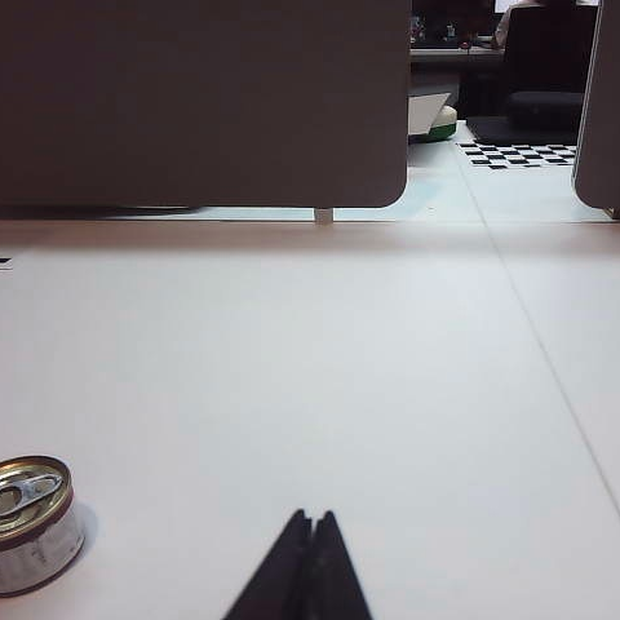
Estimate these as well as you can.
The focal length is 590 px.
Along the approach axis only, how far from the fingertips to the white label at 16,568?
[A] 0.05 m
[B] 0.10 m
[B]
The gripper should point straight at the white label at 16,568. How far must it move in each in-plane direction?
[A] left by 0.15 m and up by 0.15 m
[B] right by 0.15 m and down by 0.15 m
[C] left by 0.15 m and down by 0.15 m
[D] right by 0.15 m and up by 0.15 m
[C]
